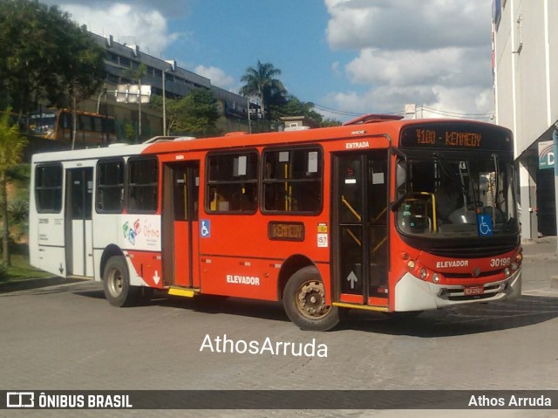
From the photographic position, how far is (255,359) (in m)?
9.57

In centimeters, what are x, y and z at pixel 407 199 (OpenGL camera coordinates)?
(175, 13, -1022)

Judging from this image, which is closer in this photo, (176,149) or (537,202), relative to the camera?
(176,149)

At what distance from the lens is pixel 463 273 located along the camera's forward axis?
1042 cm

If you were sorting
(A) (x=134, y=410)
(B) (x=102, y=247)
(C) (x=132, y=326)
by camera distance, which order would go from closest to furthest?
(A) (x=134, y=410), (C) (x=132, y=326), (B) (x=102, y=247)

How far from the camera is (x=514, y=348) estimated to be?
383 inches

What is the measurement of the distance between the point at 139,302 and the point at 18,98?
125 feet

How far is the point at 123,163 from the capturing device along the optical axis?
14.9 metres

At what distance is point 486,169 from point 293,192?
290cm

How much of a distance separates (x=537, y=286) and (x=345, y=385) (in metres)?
10.6

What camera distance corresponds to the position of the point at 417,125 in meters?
10.4

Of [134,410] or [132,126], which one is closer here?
[134,410]

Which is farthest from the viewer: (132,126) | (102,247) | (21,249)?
(132,126)

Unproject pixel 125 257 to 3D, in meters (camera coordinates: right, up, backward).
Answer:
(-3.00, -0.96, -14.77)

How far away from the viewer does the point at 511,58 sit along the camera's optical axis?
40.4m

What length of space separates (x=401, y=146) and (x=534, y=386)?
150 inches

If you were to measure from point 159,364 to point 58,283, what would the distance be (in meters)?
11.7

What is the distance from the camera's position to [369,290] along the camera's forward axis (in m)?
10.6

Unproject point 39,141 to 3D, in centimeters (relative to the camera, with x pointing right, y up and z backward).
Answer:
(-1522, 427, -4788)

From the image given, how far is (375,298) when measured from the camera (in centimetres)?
1054

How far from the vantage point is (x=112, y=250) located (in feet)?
49.9

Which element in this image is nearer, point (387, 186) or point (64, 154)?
point (387, 186)

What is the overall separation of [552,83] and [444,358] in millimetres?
19817
